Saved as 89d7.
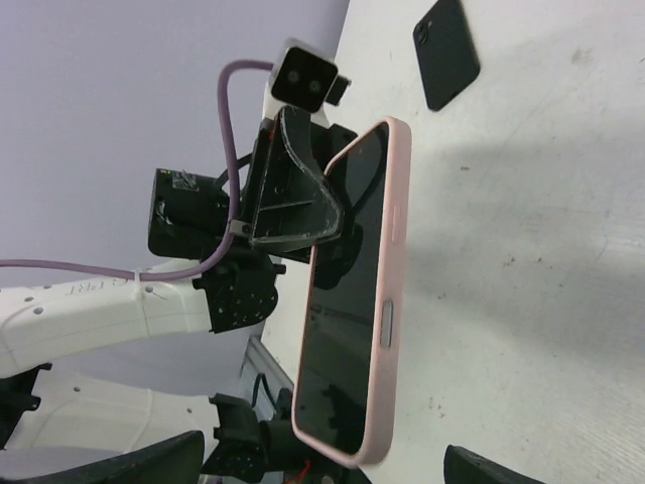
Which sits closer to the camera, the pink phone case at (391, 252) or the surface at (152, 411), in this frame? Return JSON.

{"result": "pink phone case at (391, 252)"}

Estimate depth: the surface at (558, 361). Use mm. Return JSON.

{"result_mm": 275}

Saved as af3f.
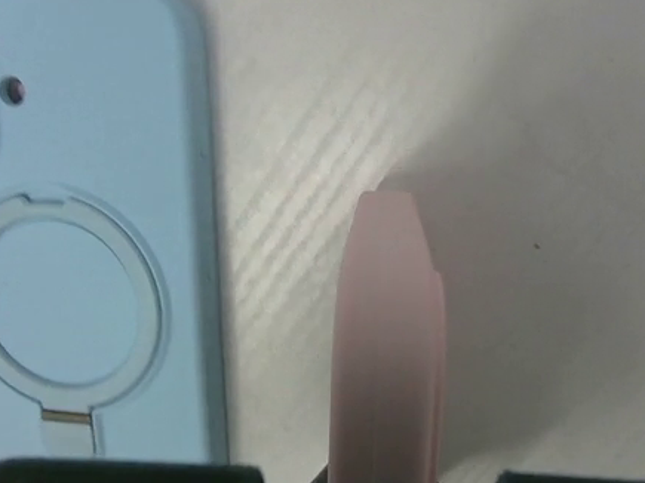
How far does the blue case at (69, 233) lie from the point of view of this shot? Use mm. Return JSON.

{"result_mm": 140}

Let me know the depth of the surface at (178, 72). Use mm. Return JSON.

{"result_mm": 122}

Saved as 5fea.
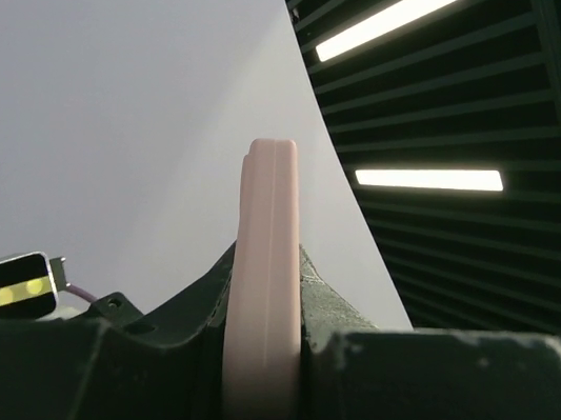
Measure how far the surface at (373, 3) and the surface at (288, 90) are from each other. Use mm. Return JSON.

{"result_mm": 1798}

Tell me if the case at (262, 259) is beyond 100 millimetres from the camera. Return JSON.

{"result": false}

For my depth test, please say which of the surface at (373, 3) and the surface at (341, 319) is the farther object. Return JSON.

{"result": "surface at (373, 3)"}

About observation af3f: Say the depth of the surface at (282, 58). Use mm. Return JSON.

{"result_mm": 125}

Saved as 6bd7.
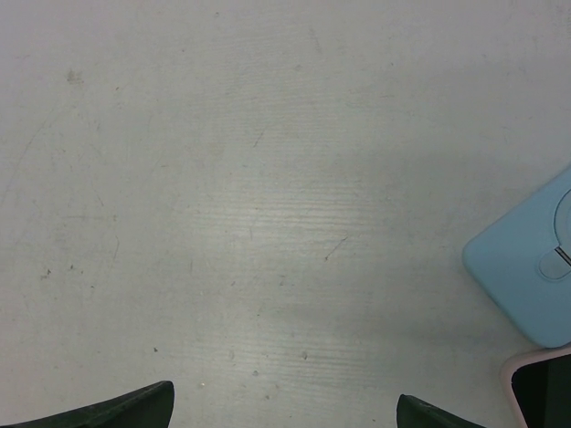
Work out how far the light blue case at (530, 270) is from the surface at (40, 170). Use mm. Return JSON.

{"result_mm": 355}

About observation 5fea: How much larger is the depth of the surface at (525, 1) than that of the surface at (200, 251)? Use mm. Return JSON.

{"result_mm": 777}

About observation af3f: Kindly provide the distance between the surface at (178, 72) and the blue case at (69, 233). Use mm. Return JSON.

{"result_mm": 47}

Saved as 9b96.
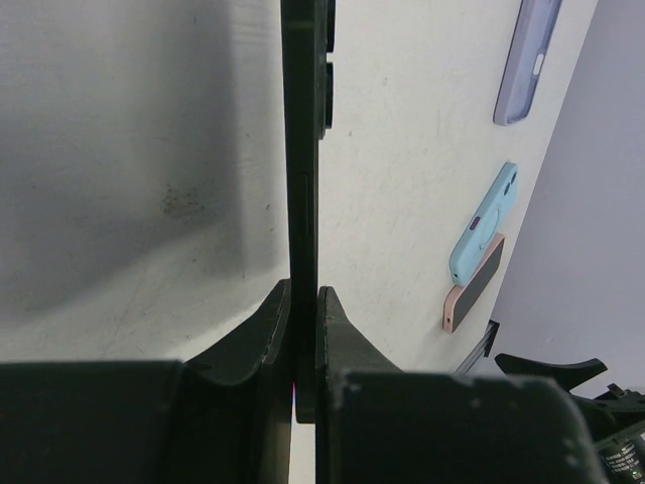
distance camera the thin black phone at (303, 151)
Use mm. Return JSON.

{"result_mm": 100}

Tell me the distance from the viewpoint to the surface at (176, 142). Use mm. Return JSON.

{"result_mm": 145}

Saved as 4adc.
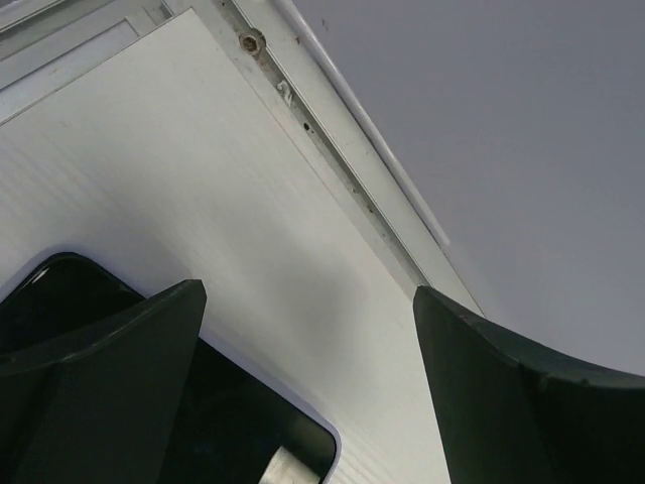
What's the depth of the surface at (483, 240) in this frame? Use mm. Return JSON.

{"result_mm": 194}

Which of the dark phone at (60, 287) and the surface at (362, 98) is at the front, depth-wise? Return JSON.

{"result": "dark phone at (60, 287)"}

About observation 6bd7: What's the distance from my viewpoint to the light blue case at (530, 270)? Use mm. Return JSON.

{"result_mm": 203}

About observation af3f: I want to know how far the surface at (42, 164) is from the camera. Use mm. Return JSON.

{"result_mm": 135}

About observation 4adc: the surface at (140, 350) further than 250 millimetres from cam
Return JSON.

{"result": false}

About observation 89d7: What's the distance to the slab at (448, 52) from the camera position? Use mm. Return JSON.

{"result_mm": 393}

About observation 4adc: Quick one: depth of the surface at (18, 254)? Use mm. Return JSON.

{"result_mm": 132}

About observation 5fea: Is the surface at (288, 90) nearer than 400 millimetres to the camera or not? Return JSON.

{"result": false}

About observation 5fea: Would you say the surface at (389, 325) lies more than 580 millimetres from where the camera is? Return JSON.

{"result": true}

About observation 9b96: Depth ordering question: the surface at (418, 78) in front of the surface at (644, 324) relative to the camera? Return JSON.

{"result": true}

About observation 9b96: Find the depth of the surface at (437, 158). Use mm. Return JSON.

{"result_mm": 319}

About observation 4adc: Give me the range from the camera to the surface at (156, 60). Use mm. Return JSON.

{"result_mm": 150}

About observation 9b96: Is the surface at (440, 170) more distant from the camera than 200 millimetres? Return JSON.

{"result": true}

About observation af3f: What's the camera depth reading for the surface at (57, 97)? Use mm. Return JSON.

{"result_mm": 128}

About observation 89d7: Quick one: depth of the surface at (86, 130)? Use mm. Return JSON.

{"result_mm": 617}

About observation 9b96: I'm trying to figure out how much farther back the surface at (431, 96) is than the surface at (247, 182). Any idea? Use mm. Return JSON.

{"result_mm": 98}

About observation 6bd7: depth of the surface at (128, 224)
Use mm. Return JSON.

{"result_mm": 272}

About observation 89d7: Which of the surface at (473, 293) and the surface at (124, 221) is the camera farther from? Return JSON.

{"result": "surface at (124, 221)"}

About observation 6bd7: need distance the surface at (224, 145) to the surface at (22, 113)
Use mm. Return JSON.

{"result_mm": 180}

